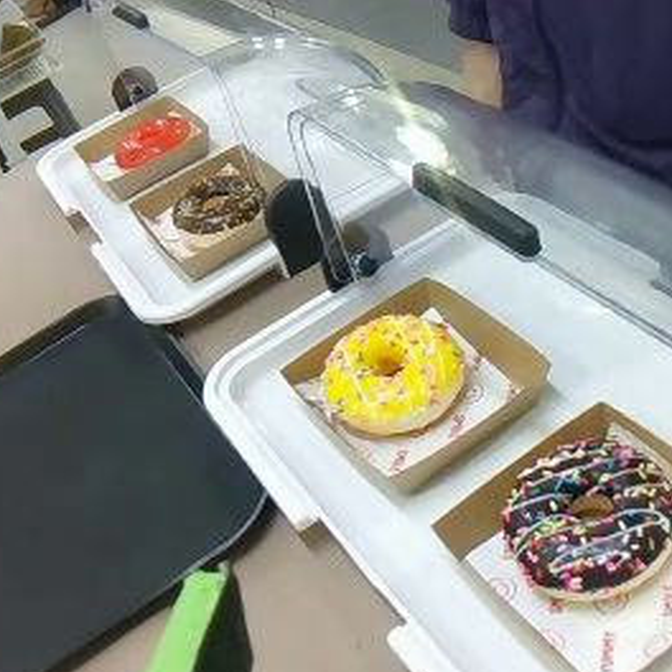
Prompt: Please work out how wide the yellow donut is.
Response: 3.6 inches

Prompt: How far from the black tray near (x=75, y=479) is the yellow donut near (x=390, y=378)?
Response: 10.0 inches

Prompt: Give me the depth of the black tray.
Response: 24.7 inches

